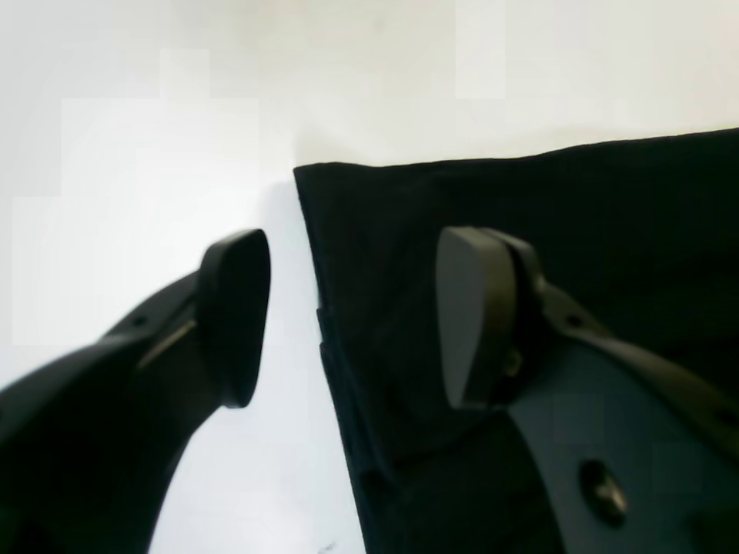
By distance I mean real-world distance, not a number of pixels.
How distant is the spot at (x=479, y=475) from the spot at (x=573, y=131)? Between the spot at (x=573, y=131) and the spot at (x=479, y=475), the distance is 0.19 m.
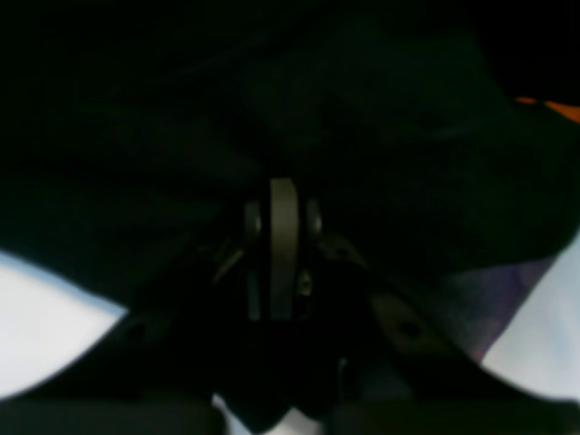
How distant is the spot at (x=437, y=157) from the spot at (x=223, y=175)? Between the spot at (x=223, y=175) and the spot at (x=437, y=157), the distance is 0.09 m.
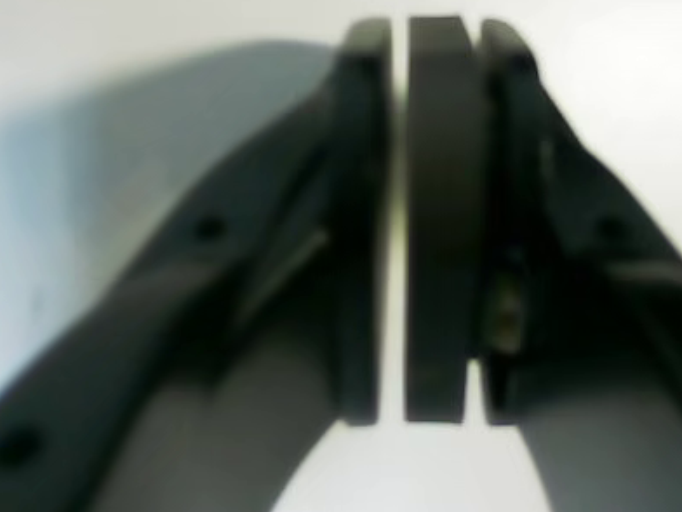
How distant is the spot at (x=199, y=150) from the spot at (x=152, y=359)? Between the spot at (x=152, y=359) and the spot at (x=199, y=150), the distance is 0.04 m.
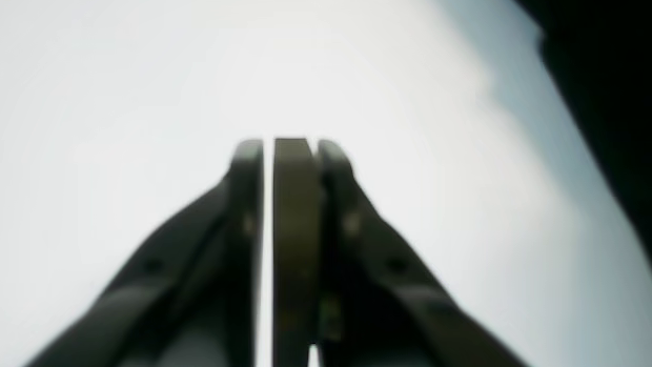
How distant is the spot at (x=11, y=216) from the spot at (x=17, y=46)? Between the spot at (x=17, y=46) and the spot at (x=11, y=216), the distance is 0.07 m.
